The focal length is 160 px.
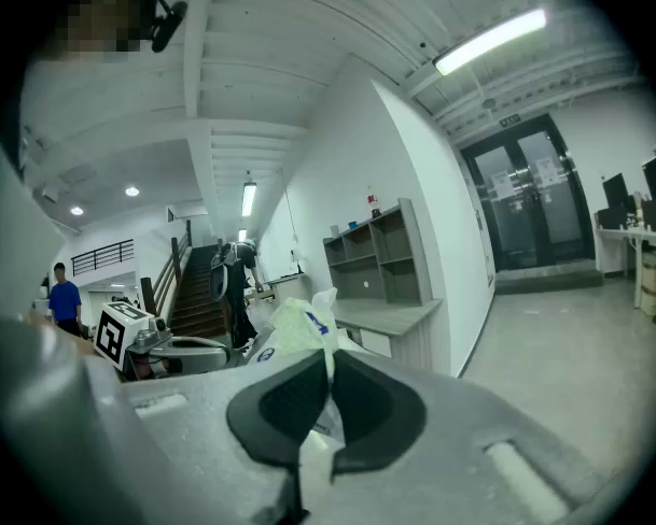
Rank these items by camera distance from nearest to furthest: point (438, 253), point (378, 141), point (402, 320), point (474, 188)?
point (402, 320) < point (438, 253) < point (378, 141) < point (474, 188)

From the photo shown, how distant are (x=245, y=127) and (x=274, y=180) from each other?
134.0 cm

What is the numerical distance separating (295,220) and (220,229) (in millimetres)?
2851

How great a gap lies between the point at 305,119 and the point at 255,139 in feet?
2.321

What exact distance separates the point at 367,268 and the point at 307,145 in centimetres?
163.4

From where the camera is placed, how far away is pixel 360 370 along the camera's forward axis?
76mm

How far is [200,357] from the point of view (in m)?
0.154

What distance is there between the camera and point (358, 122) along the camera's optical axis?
1041mm

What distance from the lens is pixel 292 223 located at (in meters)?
2.475

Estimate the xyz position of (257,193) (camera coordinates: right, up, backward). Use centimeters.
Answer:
(-148.6, 147.6, -317.1)

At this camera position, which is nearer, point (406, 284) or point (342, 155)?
point (406, 284)

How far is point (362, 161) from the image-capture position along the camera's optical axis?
1.104m

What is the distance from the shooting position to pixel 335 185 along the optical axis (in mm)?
1429

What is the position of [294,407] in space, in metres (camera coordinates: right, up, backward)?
(-0.018, -0.075, -0.066)

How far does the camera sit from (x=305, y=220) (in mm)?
2075

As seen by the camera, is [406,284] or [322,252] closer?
[406,284]

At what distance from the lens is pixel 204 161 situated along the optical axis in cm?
165.0

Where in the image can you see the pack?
[291,328]
